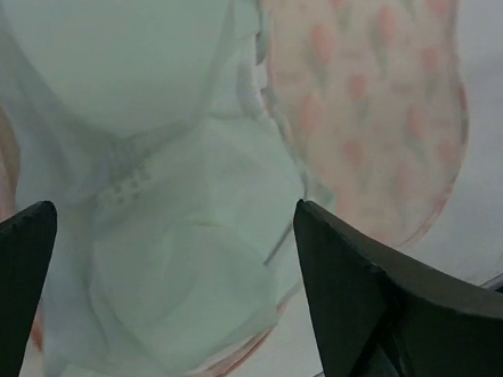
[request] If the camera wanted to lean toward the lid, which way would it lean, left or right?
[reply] right
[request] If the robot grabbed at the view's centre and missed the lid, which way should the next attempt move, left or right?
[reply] right
